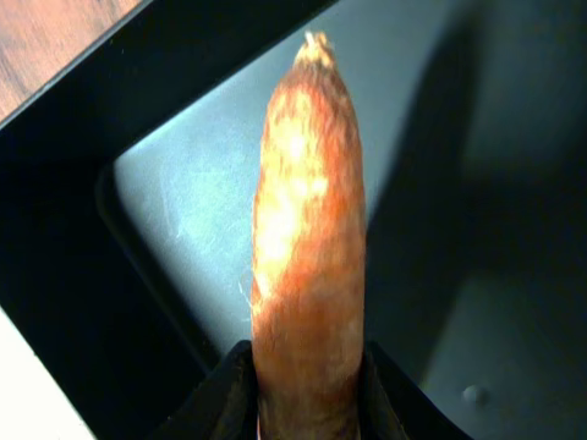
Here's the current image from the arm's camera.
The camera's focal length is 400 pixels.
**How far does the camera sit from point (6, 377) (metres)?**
It's roughly 0.178 metres from the lens.

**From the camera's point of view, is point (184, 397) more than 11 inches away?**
No.

